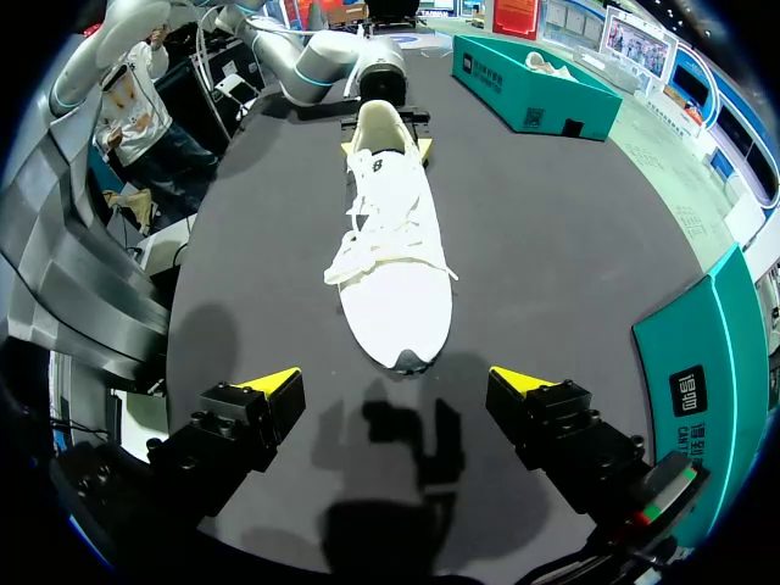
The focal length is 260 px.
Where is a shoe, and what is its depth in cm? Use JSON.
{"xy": [388, 271], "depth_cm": 20.7}
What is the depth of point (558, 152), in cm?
37.5
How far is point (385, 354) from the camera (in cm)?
19.7
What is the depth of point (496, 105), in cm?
42.7
